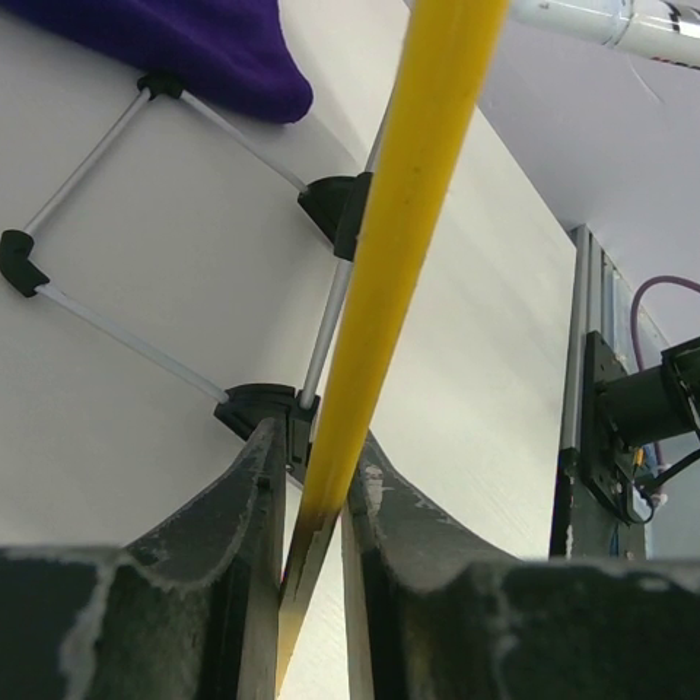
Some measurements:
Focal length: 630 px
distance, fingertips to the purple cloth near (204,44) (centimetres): 26.0
